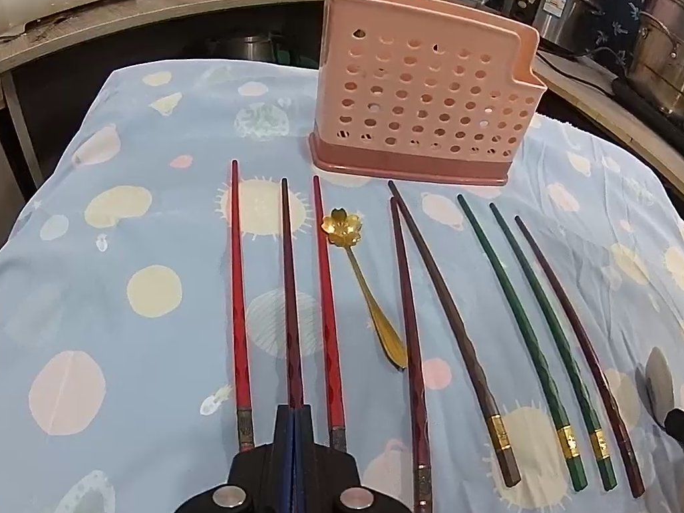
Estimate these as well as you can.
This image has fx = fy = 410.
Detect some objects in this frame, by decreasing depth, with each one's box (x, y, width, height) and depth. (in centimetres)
1. stainless steel pot: [206, 34, 70, 29]; 74.2 cm
2. gold spoon: [321, 208, 87, 162]; 26.7 cm
3. red chopstick: [281, 178, 22, 231]; 20.9 cm
4. red chopstick: [313, 176, 34, 275]; 20.8 cm
5. green chopstick: [490, 204, 127, 287]; 19.0 cm
6. red chopstick: [230, 160, 24, 291]; 18.9 cm
7. green chopstick: [457, 194, 131, 298]; 18.3 cm
8. dark brown chopstick: [388, 181, 133, 306]; 18.1 cm

